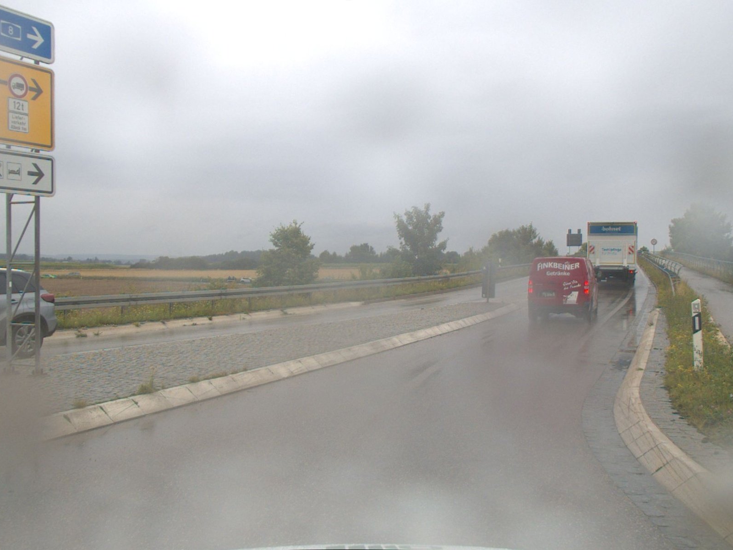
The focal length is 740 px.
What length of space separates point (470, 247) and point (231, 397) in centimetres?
6864

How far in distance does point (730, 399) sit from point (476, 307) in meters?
17.4

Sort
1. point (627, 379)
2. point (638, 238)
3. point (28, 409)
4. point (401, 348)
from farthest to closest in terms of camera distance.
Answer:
1. point (638, 238)
2. point (401, 348)
3. point (627, 379)
4. point (28, 409)

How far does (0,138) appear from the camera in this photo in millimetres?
8617

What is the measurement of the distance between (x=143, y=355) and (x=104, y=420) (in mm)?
4395

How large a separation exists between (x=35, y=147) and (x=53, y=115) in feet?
1.85

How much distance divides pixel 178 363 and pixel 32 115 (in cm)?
394

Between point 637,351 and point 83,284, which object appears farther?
point 637,351

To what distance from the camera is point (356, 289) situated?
108ft

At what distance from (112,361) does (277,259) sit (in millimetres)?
26527

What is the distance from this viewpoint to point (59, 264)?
9346 millimetres

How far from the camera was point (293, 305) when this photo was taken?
28.1 metres

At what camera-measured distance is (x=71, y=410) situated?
24.1 feet

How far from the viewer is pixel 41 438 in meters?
6.67

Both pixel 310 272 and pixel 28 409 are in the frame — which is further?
pixel 310 272

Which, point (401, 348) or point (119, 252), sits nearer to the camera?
point (119, 252)

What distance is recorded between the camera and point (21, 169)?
8922 millimetres

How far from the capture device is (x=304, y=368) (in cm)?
1152

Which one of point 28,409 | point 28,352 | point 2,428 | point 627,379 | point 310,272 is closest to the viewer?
point 2,428

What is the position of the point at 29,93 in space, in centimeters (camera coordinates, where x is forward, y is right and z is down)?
(898, -415, -213)

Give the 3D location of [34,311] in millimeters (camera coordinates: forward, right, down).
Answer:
(13501, -6130, 650)

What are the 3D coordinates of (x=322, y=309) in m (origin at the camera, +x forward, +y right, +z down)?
(28.40, -1.70, 1.24)

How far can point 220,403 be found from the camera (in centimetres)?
926
